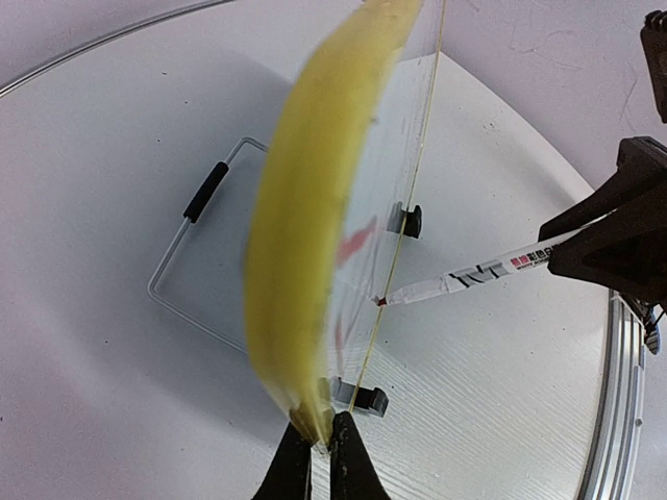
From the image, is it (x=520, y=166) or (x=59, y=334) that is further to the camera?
(x=520, y=166)

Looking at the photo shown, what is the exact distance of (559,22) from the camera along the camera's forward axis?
0.437 meters

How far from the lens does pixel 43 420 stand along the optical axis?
146 mm

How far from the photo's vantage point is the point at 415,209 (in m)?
0.302

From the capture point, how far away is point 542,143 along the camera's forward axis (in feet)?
1.776

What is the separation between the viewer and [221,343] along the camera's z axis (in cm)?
21.2

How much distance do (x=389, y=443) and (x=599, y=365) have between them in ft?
1.028

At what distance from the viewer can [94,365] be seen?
17.6 centimetres

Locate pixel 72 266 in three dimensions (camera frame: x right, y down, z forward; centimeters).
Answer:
(-17.0, 1.5, 19.7)

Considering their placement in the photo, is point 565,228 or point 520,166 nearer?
point 565,228

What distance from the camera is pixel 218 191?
0.265 m

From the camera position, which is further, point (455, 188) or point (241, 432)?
point (455, 188)

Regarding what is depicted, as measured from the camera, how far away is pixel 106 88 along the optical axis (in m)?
0.278

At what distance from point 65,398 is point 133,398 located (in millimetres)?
45

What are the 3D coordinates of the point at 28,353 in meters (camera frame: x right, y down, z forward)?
(-0.184, 0.069, 0.160)

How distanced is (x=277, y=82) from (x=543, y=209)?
0.382 meters

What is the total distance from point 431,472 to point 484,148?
0.399 meters

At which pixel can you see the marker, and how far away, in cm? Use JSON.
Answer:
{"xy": [469, 278], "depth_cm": 15.1}
